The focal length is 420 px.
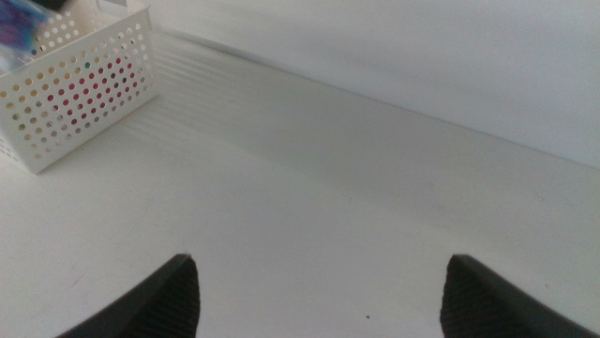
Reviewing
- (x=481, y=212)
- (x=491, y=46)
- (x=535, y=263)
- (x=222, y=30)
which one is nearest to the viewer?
(x=535, y=263)

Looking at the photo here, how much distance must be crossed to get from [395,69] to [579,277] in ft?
1.211

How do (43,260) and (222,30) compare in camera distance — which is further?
(222,30)

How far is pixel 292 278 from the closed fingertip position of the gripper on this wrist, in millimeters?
338

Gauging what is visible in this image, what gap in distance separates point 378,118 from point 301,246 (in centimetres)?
26.5

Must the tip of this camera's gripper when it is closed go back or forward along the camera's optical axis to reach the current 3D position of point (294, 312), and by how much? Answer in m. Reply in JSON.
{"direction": "forward", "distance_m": 0.299}

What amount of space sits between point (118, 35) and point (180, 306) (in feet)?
1.847

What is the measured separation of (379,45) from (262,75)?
20.9 cm

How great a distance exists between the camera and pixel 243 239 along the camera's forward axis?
0.478 meters

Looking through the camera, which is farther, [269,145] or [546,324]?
[269,145]

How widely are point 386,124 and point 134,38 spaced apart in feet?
1.261

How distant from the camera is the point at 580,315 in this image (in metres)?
0.406

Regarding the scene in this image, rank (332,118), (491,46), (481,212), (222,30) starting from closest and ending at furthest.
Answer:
(481,212) → (491,46) → (332,118) → (222,30)

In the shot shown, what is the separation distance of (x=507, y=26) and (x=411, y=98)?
17.6 cm

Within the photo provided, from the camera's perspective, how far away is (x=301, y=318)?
1.359ft

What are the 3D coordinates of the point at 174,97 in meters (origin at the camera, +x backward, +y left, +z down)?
(-0.688, 0.203, -0.115)

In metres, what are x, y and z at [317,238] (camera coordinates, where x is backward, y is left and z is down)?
(-0.490, -0.020, 0.081)

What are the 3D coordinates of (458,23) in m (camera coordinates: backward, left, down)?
(-0.558, -0.207, -0.190)

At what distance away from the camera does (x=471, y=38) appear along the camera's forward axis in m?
0.561

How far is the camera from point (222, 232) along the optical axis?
1.594ft

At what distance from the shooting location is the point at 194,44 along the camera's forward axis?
2.711ft

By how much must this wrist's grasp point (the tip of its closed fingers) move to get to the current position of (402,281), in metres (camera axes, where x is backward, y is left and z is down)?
(-0.321, -0.099, 0.085)

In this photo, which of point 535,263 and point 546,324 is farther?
point 535,263

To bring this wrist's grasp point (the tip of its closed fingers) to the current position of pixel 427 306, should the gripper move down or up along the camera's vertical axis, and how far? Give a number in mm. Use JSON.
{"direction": "down", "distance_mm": 104}

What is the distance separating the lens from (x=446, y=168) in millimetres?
568

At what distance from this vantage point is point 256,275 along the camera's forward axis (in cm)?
44.6

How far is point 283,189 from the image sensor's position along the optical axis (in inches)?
21.08
